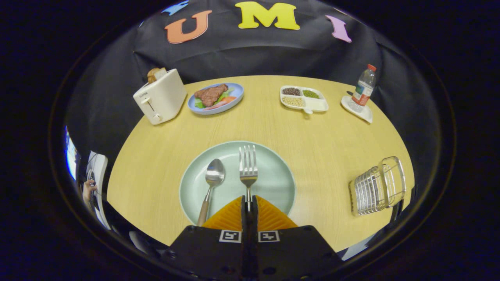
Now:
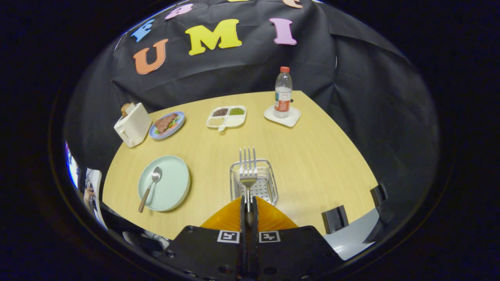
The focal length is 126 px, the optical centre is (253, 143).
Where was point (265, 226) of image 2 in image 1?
on the gripper
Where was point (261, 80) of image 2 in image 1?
[316, 68]
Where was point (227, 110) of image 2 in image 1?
[299, 90]
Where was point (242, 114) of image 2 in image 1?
[321, 99]
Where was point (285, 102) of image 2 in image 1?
[367, 97]
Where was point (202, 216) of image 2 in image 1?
hidden
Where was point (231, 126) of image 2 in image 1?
[316, 110]
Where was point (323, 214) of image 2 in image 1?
[393, 206]
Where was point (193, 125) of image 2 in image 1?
[257, 102]
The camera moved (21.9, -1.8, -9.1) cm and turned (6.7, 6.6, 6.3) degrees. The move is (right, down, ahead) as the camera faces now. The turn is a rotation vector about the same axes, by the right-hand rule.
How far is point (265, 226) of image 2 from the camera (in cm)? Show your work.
In image 1: it moves with the camera, so can't triangulate
Estimated depth ≈ 7.7 cm
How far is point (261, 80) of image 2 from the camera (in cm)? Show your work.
In image 1: (316, 68)
Lens distortion: too large to triangulate
Estimated depth ≈ 78.5 cm
